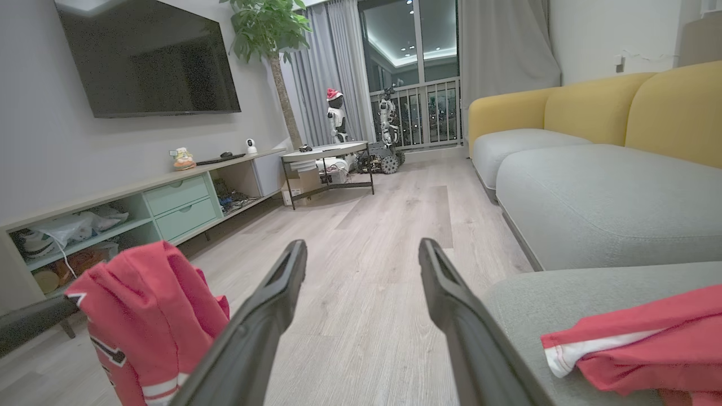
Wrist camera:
- What is the Euclidean distance between the surface at (318, 46) and the surface at (171, 144)?
(A) 243 centimetres
(B) 111 centimetres
- (A) 243 centimetres
- Is the surface at (109, 43) nearer to the camera than the surface at (56, 287), or the other way round?
(A) the surface at (109, 43)
(B) the surface at (56, 287)
- (B) the surface at (56, 287)
- Which one's nearer, the surface at (318, 46) or the surface at (502, 161)?
(A) the surface at (502, 161)
(B) the surface at (318, 46)
- (A) the surface at (502, 161)
- Roughly how far is the surface at (627, 109) from the surface at (56, 287) in the actual scene?
(A) 280 centimetres
(B) 588 centimetres
- (A) 280 centimetres
